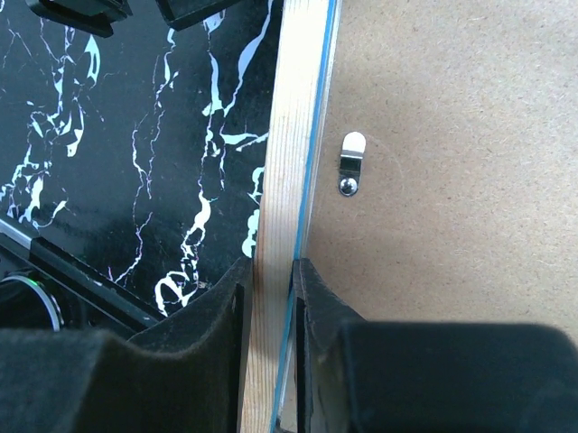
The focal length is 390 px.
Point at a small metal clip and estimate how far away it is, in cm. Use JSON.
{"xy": [355, 143], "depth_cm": 18.1}
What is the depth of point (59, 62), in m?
0.244
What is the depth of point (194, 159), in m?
0.223
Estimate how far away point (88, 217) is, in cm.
26.5
